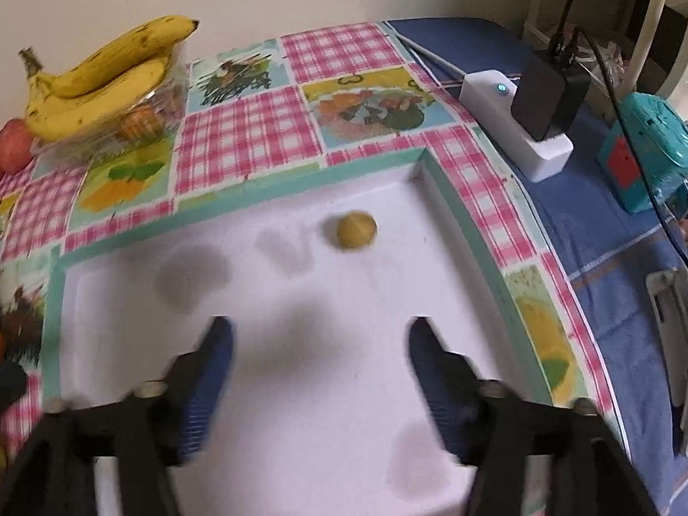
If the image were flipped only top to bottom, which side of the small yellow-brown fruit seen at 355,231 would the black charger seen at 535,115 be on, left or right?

right

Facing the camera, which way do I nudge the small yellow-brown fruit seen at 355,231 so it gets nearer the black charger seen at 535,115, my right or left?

left

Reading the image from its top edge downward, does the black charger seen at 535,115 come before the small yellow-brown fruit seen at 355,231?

yes

